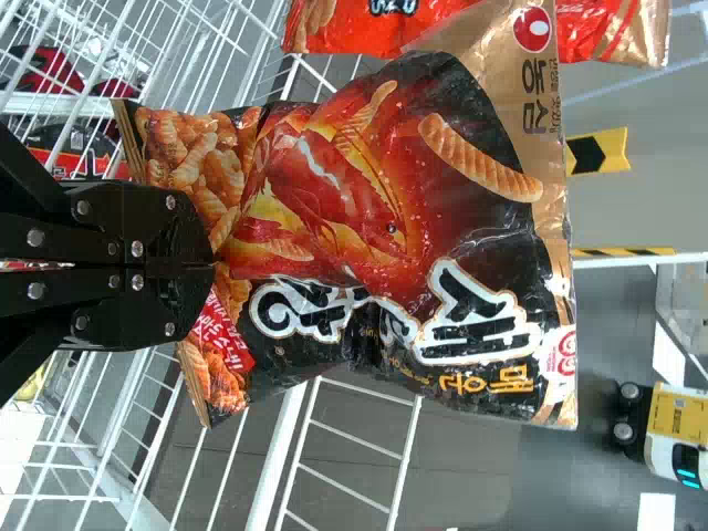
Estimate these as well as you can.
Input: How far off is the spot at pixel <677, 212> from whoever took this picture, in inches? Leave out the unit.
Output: 58.1
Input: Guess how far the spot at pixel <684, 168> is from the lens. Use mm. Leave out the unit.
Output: 1261
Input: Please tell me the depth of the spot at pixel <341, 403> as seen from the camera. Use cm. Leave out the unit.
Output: 56.0
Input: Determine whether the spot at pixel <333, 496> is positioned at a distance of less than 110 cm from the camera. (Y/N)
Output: Y.
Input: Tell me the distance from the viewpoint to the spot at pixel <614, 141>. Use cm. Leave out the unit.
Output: 128.1
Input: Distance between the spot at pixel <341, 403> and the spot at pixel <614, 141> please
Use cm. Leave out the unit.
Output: 119.3
